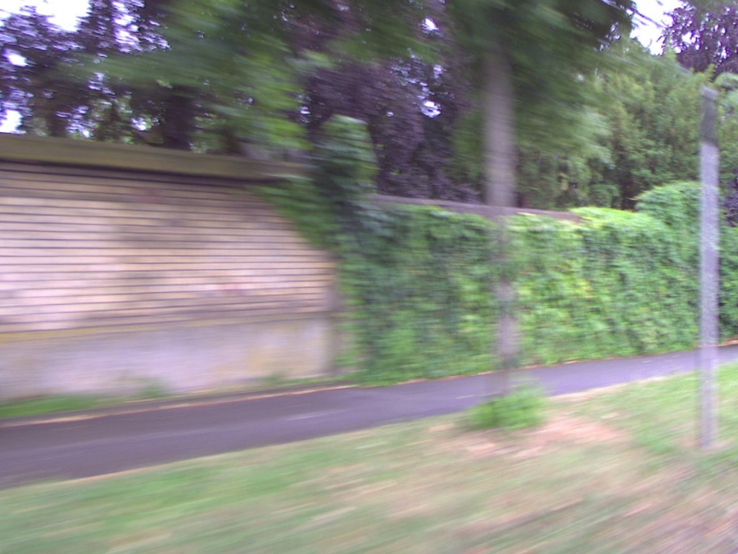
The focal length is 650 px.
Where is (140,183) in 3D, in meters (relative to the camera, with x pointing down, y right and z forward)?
(-0.97, -2.45, 7.05)

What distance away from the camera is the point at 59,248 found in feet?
21.5

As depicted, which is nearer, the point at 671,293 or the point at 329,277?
the point at 329,277

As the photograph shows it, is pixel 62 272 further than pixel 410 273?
No

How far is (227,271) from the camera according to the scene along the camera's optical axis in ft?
25.1

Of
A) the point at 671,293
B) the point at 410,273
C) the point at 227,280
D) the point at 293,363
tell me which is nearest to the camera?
the point at 227,280

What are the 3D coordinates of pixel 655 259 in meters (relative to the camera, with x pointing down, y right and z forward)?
(-0.35, 5.99, 13.33)

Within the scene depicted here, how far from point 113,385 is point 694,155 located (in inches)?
865

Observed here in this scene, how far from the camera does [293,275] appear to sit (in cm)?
821

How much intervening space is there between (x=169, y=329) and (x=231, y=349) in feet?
2.58

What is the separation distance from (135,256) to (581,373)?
647 centimetres

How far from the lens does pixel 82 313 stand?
6.68 meters

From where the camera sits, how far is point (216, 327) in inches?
296

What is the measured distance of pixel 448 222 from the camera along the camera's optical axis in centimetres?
954

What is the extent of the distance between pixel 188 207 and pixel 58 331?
186cm

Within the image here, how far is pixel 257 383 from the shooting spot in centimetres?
780

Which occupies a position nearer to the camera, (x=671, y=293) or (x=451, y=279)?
(x=451, y=279)

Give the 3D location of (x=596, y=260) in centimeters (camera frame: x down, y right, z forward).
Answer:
(-31, 434, 1221)

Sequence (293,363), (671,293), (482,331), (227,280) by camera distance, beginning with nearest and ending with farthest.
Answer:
(227,280) < (293,363) < (482,331) < (671,293)

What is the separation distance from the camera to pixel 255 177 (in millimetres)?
7790

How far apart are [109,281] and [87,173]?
1.09m

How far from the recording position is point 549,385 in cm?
856

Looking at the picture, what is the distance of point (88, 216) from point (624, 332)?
962 centimetres
